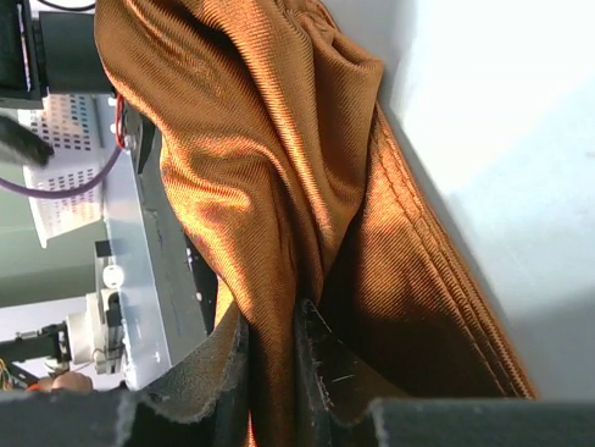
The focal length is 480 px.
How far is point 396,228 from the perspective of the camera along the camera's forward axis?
0.119 metres

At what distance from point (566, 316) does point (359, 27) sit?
0.290 feet

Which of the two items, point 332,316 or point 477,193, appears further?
point 332,316

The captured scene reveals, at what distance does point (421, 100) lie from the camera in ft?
0.373

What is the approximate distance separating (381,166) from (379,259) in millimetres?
24

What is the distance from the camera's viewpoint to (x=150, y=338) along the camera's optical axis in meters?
0.478

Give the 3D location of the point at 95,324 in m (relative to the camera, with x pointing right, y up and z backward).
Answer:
(-0.430, -0.212, -0.981)

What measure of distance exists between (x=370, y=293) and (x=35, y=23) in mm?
368

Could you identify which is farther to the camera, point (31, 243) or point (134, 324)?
point (31, 243)

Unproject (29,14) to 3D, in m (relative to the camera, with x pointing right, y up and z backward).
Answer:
(-0.202, 0.158, -0.357)

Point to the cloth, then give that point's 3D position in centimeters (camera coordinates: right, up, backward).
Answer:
(250, 199), at (-1.2, 0.6, -11.9)

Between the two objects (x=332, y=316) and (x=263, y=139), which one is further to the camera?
(x=332, y=316)

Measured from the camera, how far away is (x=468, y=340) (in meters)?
0.103

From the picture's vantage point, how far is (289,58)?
0.112 m

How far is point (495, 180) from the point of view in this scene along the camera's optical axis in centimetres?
9.7

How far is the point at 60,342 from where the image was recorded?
101.8 centimetres

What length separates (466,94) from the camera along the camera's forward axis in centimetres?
10.2

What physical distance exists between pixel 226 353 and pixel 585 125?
0.076 meters
